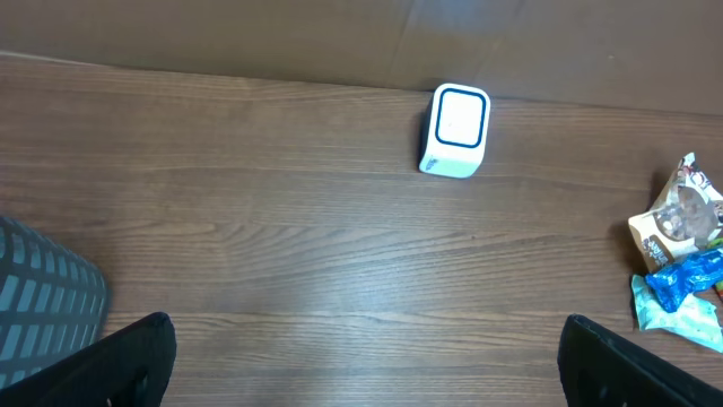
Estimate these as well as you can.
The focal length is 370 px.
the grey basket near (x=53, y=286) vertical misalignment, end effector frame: 14 cm down
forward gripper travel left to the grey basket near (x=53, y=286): 19 cm
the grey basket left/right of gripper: left
